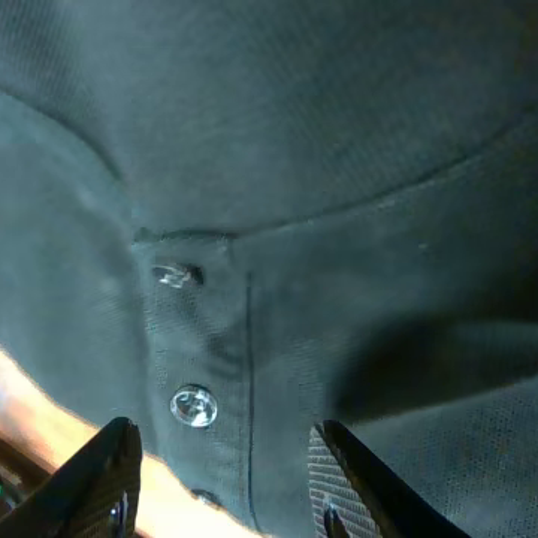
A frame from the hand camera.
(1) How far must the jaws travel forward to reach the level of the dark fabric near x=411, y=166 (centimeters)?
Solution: 1.5 cm
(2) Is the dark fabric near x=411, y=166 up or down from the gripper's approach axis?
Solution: up
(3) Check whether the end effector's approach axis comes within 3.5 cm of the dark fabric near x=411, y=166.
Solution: no
